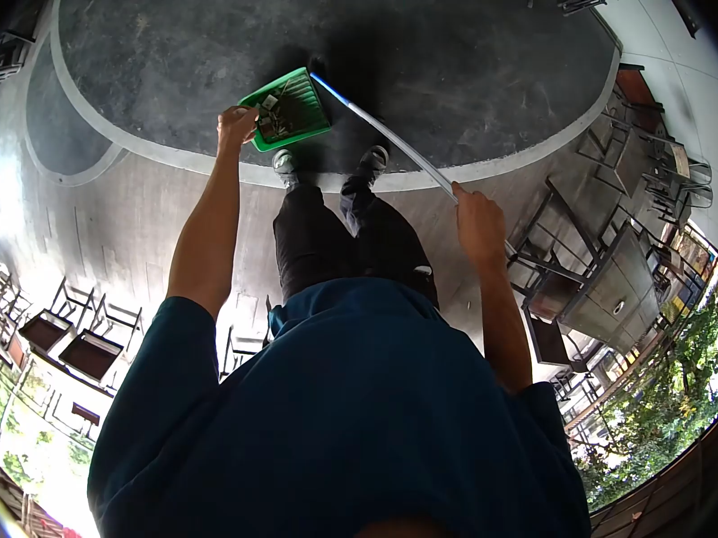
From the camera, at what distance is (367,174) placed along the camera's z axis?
3.720 feet

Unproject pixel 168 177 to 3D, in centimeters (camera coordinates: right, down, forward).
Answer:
(-116.2, -56.7, 133.8)

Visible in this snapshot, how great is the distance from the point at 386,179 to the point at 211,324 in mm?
1098

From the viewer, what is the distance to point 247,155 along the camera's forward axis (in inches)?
42.61

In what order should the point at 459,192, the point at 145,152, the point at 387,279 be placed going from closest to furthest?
the point at 459,192
the point at 387,279
the point at 145,152

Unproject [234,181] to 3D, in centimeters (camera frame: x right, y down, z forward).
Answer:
(-17.6, -12.5, 35.2)

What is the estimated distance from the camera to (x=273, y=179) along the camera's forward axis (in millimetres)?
1116

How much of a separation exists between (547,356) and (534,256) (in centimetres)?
83.3

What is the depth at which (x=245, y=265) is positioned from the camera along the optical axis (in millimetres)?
1767

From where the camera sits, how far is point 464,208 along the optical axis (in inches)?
15.32

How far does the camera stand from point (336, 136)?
1098mm

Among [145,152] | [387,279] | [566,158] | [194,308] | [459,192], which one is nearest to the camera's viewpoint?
[194,308]

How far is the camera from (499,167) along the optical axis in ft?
4.061

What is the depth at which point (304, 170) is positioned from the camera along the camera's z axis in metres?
1.156

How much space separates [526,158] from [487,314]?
4.301 ft

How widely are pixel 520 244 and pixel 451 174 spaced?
3.420ft

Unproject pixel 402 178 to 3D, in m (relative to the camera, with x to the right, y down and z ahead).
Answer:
(0.197, -0.411, 1.204)

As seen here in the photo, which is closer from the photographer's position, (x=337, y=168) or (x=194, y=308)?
(x=194, y=308)

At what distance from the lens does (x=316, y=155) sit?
3.716 ft

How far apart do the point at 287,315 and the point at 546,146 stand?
5.268 ft

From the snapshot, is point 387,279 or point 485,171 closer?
point 387,279

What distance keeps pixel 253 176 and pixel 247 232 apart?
611 millimetres

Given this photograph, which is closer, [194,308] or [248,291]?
[194,308]
